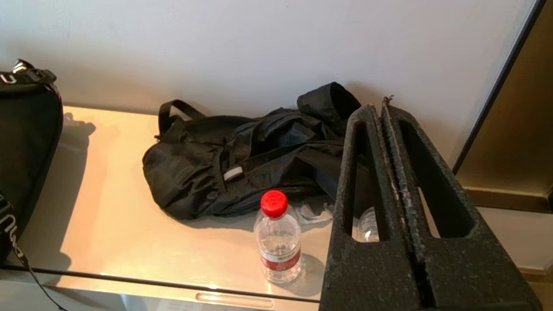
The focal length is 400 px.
I want the one farther from the camera, the red-capped bottle near [277, 236] or pixel [500, 174].
=> pixel [500, 174]
Check whether pixel [493, 53] lies at a greater depth than pixel [66, 169]. (Y/N)
=> N
Please give distance of pixel [500, 174] from the red-capped bottle near [277, 236]. (Unit: cm) Number only.
=> 74.3
How distant is pixel [307, 100] from pixel [493, 53]? (Unit: cm) Number only.
=> 35.1
Tell me how far into the scene pixel [183, 24] sits, measured from the camera. (Unit: cm) Number only.
=> 73.4
